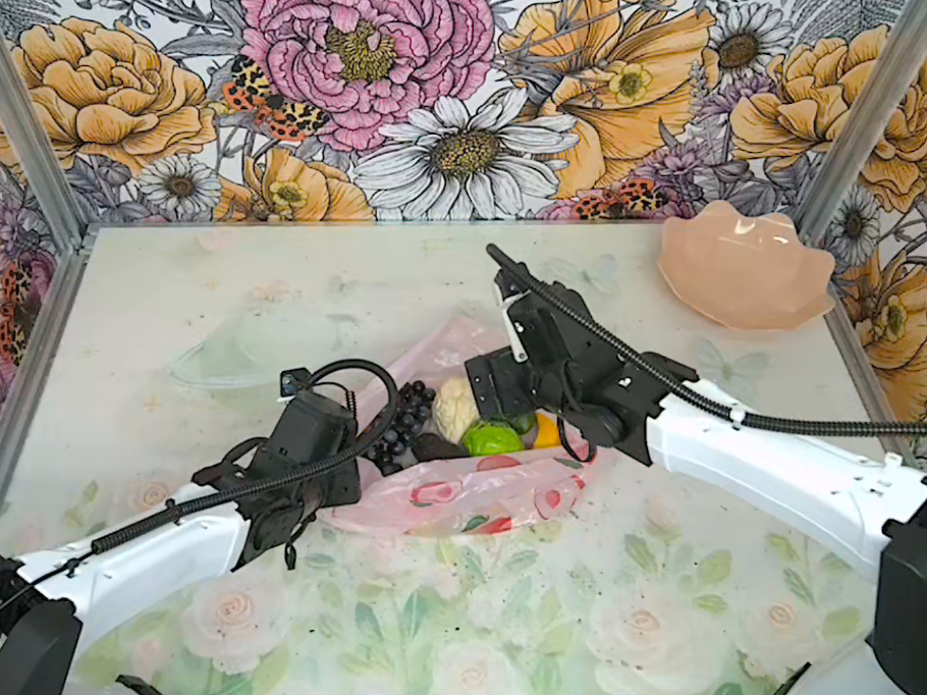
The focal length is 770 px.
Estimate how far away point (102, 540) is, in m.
0.519
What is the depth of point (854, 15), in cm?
100.7
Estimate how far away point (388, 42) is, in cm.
103.7
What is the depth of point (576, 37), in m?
1.033
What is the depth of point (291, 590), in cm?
87.5
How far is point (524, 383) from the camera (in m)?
0.766
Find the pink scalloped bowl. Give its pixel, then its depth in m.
(745, 272), 1.138 m
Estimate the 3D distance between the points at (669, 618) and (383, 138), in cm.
74.0
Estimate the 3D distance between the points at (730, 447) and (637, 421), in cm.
7.3
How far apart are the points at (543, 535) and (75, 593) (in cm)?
58.2
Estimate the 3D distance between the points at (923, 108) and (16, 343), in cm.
128.5
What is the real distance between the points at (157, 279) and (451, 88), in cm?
52.5
